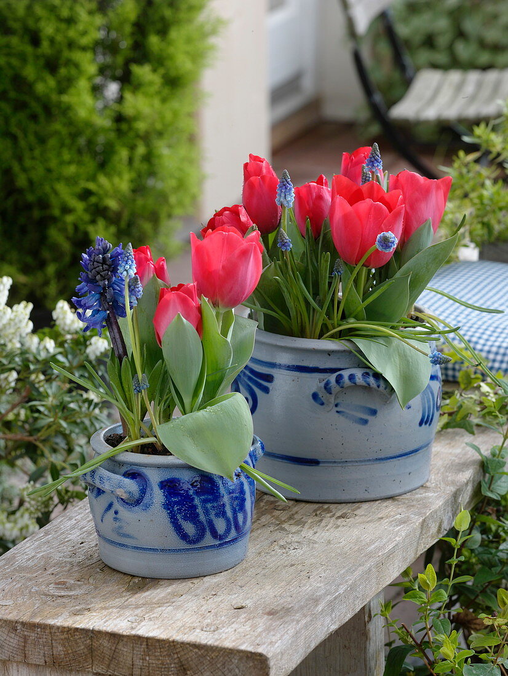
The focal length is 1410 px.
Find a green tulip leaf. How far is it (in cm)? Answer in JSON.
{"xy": [214, 352], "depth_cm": 122.0}
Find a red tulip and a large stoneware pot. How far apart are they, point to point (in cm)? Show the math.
Red tulip: pixel (363, 220), depth ≈ 128.7 cm
Large stoneware pot: pixel (336, 421), depth ≈ 135.5 cm
Offset across the image ≈ 19.0 cm
Depth offset = 135.5 − 128.7 = 6.8 cm
Straight-line distance = √(offset across the image² + depth offset²) = √(19.0² + 6.8²) = 20.2 cm
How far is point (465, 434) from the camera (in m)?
1.605
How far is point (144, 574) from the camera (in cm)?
125.5
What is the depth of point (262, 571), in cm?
126.8
